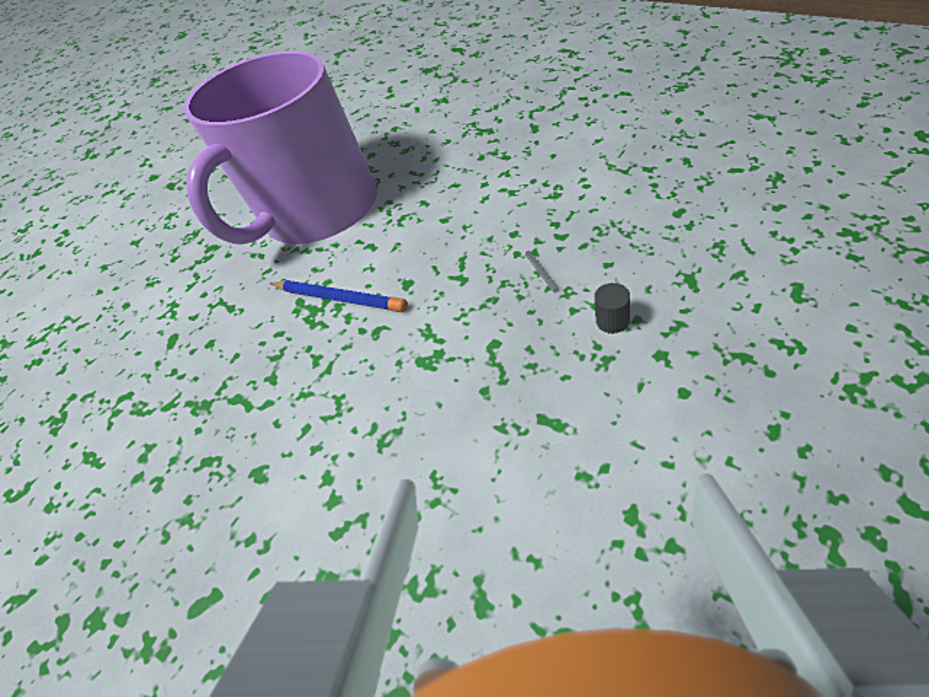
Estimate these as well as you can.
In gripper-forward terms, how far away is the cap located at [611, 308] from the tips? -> 14.6 cm
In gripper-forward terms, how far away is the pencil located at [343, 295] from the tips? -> 20.2 cm
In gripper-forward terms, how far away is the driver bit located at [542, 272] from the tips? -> 19.6 cm
